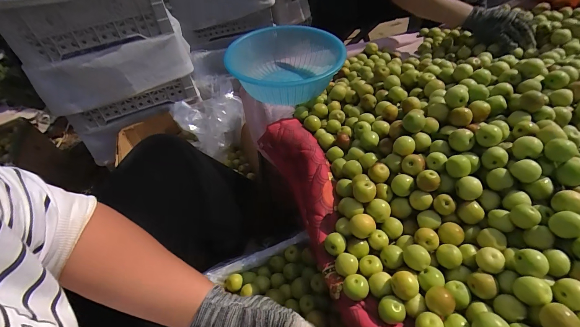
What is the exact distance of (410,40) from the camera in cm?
93.7

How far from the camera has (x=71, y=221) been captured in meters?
0.316

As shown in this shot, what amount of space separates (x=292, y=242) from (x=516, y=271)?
0.388 meters

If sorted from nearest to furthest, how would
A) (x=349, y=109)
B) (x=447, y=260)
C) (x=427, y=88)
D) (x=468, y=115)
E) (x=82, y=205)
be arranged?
1. (x=82, y=205)
2. (x=447, y=260)
3. (x=468, y=115)
4. (x=427, y=88)
5. (x=349, y=109)

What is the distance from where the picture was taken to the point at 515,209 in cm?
38.9

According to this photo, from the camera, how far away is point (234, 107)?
1.027 meters

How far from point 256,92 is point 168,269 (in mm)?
441

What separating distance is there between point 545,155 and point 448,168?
12.5 centimetres

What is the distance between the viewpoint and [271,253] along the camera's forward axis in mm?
622

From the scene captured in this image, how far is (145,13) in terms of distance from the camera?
0.973m

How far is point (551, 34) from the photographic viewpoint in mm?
732

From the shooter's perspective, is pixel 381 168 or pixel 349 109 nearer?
pixel 381 168

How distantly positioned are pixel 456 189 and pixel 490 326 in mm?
172

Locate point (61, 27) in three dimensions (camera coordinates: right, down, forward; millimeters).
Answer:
(-688, -410, 881)

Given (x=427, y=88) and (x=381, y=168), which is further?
(x=427, y=88)

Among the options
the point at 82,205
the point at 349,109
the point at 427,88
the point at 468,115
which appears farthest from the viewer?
the point at 349,109

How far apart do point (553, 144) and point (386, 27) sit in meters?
1.535

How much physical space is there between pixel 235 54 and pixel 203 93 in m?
0.462

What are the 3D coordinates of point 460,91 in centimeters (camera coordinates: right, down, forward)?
(27.4, -11.6, 47.4)

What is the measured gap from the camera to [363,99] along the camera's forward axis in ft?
2.012

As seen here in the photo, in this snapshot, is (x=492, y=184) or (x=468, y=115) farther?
(x=468, y=115)

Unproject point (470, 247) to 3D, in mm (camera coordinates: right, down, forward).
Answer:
(247, 115, 405)

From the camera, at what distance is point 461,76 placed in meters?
0.556
